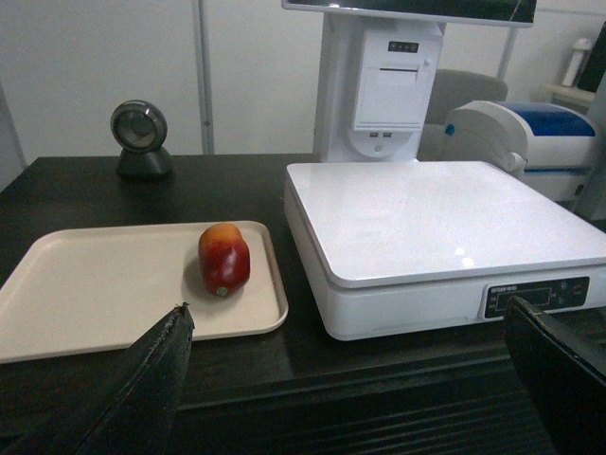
From where the picture was taken, the spot at (402, 308) is about 14.7in away.
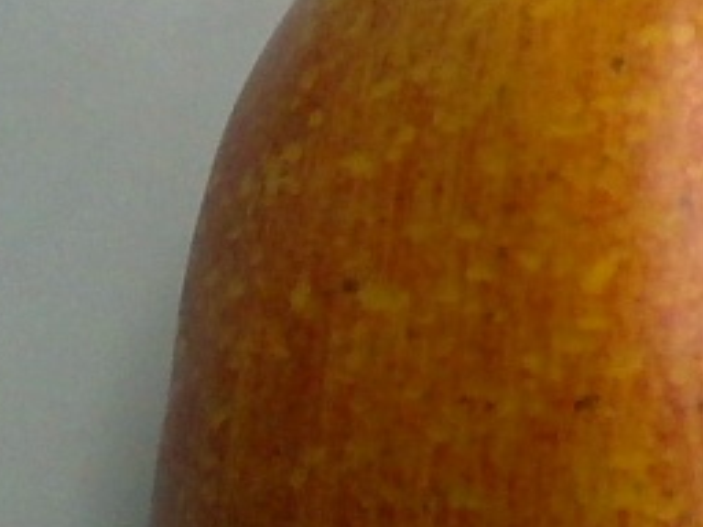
From where the picture was taken, the spot at (578, 67) is about 2.2in away.
